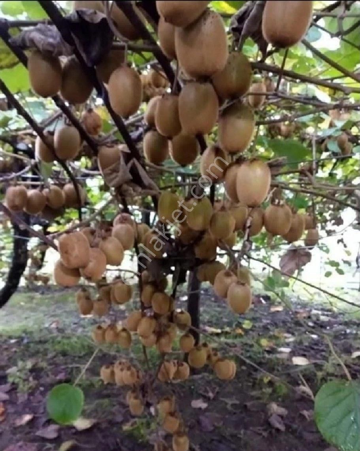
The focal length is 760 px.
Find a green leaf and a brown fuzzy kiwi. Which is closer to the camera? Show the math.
Green leaf: pixel (65, 403), depth ~ 135.8 cm
Brown fuzzy kiwi: pixel (201, 45), depth ~ 82.9 cm
Comparison: 82.9 < 135.8
Closer: brown fuzzy kiwi
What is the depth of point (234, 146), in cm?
92.3
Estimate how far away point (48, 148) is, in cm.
114.6
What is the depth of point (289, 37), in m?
0.82
